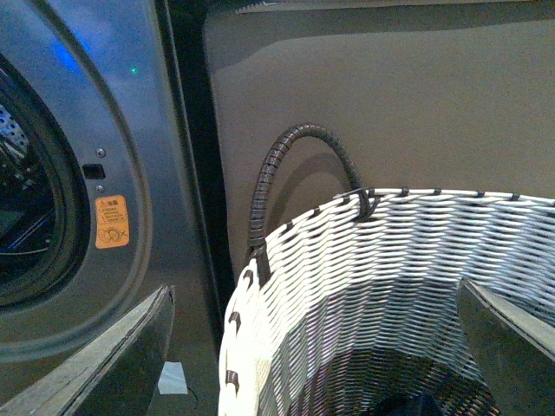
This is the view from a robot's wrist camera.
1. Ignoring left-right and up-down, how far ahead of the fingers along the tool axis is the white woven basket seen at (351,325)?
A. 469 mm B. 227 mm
B
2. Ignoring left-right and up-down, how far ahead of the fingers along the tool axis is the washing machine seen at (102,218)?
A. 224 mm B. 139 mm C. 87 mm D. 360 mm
A
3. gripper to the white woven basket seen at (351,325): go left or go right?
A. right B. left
A
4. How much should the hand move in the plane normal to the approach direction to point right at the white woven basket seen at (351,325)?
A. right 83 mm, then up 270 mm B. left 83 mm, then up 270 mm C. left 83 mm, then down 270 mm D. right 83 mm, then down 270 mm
D
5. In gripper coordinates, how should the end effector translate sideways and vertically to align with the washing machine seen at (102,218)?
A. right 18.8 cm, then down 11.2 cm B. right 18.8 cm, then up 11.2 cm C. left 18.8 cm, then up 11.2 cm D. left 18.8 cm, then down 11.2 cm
D
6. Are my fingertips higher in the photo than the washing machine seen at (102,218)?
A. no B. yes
A
